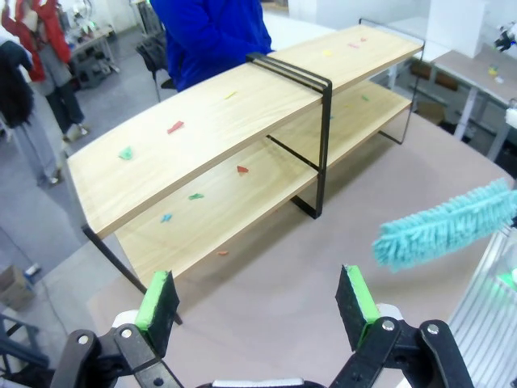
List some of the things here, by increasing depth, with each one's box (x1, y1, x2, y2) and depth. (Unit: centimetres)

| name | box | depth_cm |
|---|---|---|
| green paper scrap | [119, 147, 133, 160] | 40.4 |
| turquoise fluffy duster | [373, 179, 517, 271] | 43.2 |
| cardboard box | [417, 102, 445, 125] | 211.6 |

